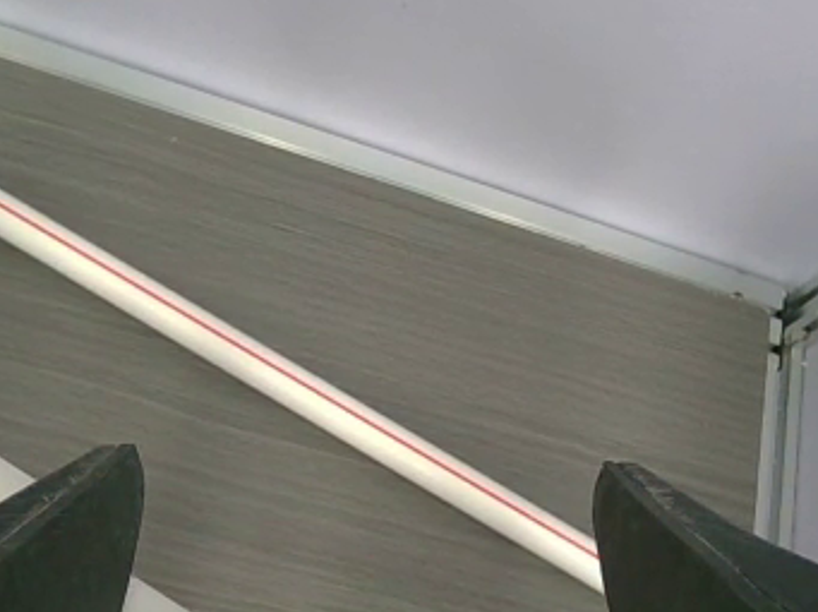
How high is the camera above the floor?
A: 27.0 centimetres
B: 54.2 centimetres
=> B
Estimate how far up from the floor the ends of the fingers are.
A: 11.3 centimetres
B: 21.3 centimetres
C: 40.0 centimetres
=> C
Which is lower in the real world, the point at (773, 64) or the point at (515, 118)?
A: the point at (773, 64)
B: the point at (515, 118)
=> B
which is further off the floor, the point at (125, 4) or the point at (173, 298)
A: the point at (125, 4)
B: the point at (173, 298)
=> A
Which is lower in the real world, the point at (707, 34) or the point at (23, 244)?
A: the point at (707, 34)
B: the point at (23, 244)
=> B
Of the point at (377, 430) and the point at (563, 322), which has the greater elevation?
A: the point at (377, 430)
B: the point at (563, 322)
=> A
